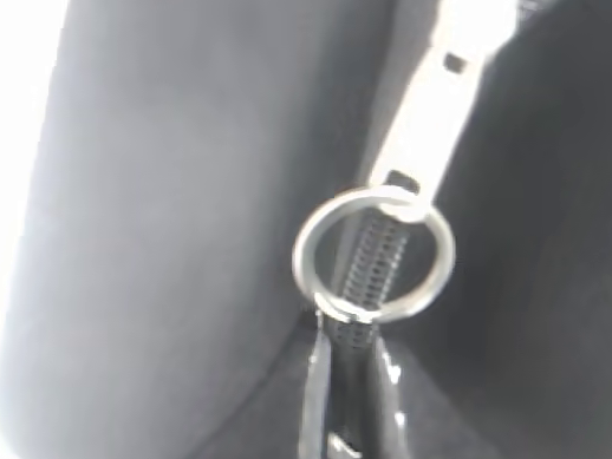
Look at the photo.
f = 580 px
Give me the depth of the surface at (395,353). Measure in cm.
9.8 cm
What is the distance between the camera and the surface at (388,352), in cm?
9.8 cm
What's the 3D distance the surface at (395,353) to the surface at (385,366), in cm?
0.5 cm
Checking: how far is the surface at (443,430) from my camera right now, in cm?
7.7 cm
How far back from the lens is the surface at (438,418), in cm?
8.0 cm
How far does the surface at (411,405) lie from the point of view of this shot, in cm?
8.3 cm
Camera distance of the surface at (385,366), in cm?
9.4 cm
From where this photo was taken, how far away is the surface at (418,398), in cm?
8.5 cm
